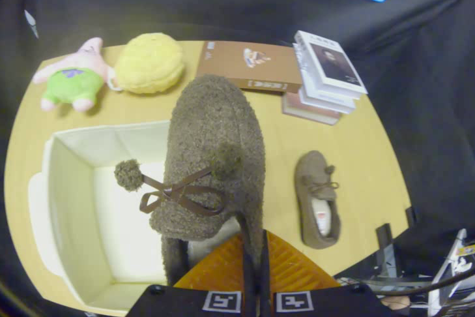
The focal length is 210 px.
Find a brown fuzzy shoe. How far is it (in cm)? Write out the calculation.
Location: (315, 186)
Edges: (298, 202), (336, 197)
Span in the image = sqrt((336 - 298)^2 + (202 - 197)^2) = 38 px
Physical span ≈ 7.5 cm
Depth = focal length * physical span / span in the image = 210 * 7.5 / 38 = 41.4 cm
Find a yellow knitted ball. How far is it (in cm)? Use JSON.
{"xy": [149, 62], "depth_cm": 37.2}
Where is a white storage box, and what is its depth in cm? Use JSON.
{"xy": [97, 241], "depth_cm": 25.7}
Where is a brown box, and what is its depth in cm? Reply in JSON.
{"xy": [259, 65], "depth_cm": 51.3}
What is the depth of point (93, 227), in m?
0.262
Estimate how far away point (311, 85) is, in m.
0.533
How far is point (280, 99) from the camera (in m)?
0.574
